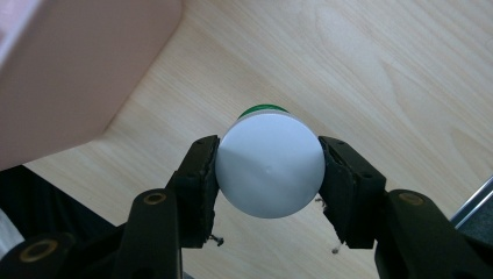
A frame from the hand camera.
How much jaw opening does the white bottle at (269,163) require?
About 35 mm.

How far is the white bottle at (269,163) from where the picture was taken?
About 76 mm.

